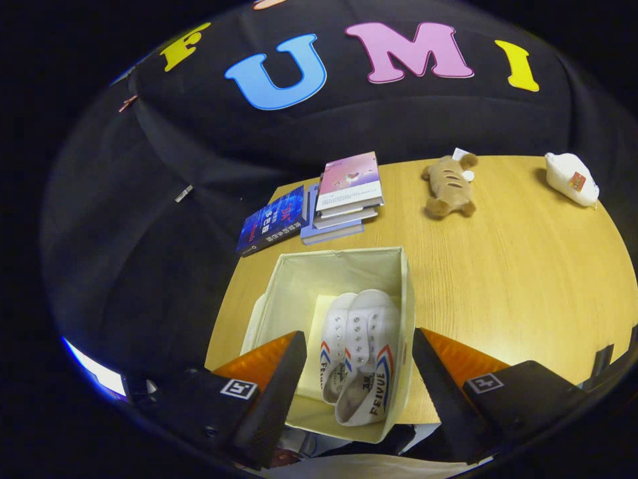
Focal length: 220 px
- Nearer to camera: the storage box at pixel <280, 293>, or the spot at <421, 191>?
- the storage box at pixel <280, 293>
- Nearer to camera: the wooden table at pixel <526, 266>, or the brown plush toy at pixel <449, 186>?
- the wooden table
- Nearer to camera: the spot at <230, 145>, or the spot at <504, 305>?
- the spot at <504, 305>
